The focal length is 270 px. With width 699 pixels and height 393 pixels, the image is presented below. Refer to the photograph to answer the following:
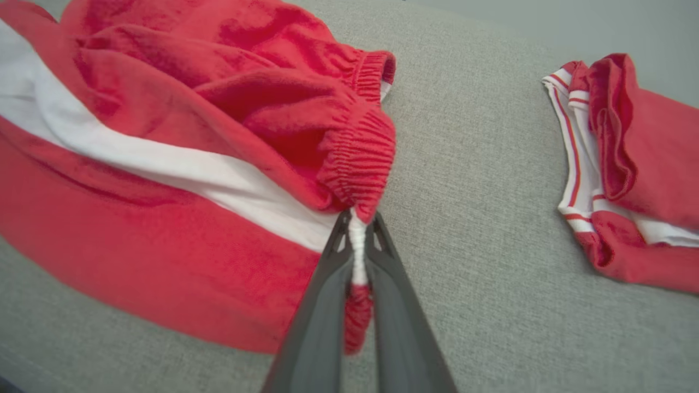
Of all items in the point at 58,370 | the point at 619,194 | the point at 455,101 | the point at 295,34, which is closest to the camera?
the point at 58,370

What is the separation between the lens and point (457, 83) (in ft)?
0.737

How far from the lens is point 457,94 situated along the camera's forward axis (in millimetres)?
216

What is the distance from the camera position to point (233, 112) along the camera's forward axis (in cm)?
12.8

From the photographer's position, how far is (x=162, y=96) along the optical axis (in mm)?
127

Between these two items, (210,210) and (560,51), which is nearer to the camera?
(210,210)

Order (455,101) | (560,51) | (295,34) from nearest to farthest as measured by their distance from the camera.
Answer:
(295,34)
(455,101)
(560,51)

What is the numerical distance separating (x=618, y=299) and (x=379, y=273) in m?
0.158

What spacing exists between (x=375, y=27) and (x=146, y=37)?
20.3 centimetres

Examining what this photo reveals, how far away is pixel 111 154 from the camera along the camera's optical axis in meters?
0.127

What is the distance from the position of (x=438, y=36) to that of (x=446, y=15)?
7.7 cm

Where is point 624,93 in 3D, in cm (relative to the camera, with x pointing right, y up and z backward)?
(19.0, 7.0, -17.7)

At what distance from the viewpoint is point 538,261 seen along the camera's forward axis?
14.7cm

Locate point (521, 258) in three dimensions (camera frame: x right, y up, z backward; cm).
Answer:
(9.5, -3.5, -14.7)

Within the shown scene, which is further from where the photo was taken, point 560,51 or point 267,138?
point 560,51

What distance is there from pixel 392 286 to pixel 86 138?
0.523ft

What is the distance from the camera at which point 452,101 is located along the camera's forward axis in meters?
0.211

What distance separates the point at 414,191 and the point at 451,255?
1.64 inches

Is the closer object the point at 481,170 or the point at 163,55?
the point at 163,55

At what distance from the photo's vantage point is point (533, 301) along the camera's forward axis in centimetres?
13.6

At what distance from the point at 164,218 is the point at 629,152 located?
0.846 ft

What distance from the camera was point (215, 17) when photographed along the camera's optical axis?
17.7 cm

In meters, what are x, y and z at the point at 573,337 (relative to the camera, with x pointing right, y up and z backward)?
(0.112, -0.071, -0.129)
